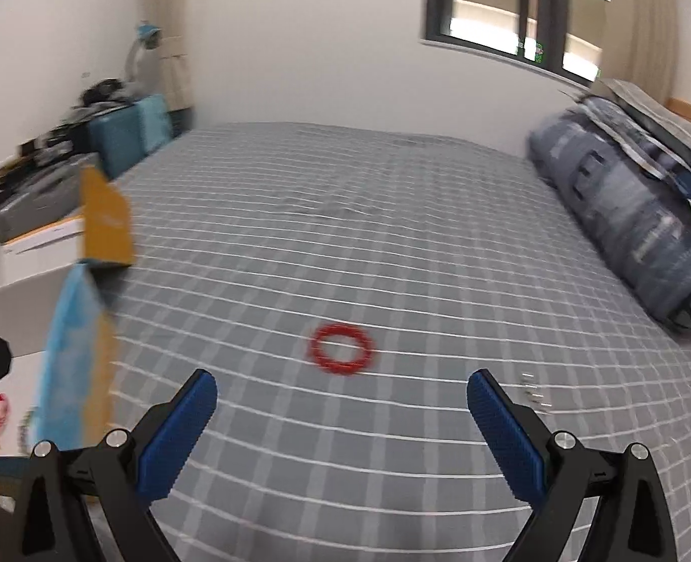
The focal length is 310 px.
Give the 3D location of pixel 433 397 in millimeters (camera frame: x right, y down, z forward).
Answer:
(91, 121, 298)

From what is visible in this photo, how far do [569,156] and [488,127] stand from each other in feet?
1.22

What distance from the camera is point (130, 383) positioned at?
0.906 feet

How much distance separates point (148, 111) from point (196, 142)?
260 millimetres

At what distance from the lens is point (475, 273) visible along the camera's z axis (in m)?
0.50

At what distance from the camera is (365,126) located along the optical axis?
3.527 ft

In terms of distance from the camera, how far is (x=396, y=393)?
0.30 m

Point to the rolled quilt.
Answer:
(639, 222)

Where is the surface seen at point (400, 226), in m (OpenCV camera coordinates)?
(0.112, -0.111, 0.617)

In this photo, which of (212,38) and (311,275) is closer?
(311,275)

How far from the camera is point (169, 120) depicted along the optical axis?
103.2 centimetres

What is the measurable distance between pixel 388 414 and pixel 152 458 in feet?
0.84

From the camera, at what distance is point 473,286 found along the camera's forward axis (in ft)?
1.53

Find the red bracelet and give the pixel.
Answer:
(342, 349)

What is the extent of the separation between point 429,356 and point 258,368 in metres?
0.19

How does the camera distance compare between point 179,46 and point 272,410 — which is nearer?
point 272,410

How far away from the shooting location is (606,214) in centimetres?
54.3

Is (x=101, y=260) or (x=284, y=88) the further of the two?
(x=284, y=88)

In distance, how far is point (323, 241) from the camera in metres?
0.55
